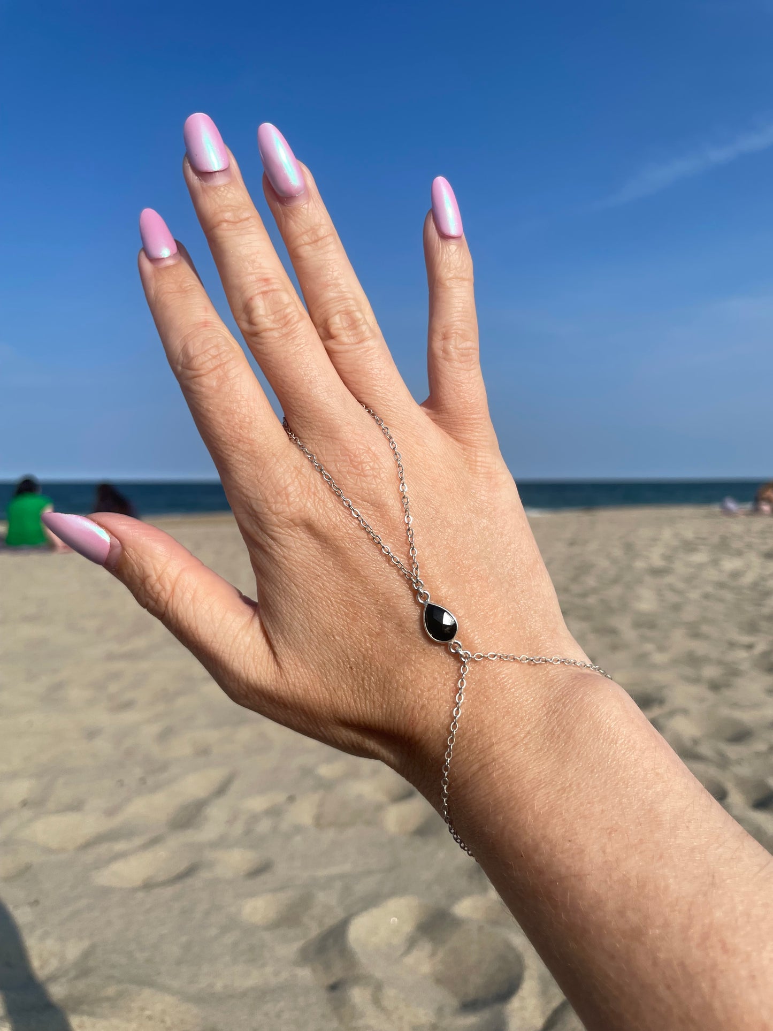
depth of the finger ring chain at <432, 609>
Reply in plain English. The finger ring chain at <432, 609> lies at roughly 8.8 inches from the camera.
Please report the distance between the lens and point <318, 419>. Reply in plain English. Looking through the camera, point <318, 419> is about 9.6 inches away.
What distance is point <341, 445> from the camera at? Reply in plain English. The distance between the lens and point <341, 445> is 9.6 inches.
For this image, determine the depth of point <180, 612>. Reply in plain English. By my estimate, point <180, 612> is 9.7 inches from the camera.
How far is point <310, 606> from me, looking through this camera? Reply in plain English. In this image, the depth of point <310, 606> is roughly 9.2 inches.
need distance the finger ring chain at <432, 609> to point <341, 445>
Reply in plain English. The Euclidean distance from the finger ring chain at <432, 609> to point <341, 445> measures 2.1 inches.
